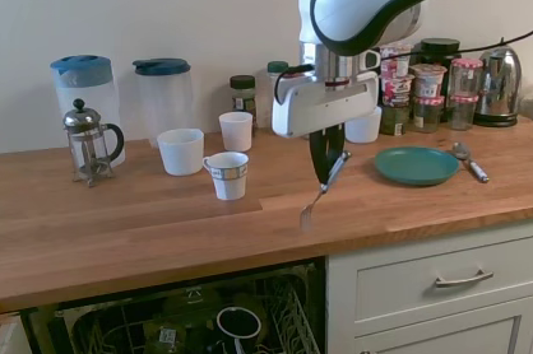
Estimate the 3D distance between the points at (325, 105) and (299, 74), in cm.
6.5
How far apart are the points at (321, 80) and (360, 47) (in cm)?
14.9
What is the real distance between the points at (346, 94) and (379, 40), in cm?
18.0
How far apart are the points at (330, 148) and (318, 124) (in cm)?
7.4
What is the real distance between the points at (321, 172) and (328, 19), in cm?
29.4
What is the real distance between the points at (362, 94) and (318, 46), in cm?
13.1
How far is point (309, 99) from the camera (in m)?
0.734
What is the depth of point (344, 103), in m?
0.785
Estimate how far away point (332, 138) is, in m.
0.812
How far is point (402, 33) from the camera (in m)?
0.654
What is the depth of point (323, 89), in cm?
74.4
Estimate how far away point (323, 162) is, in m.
0.807
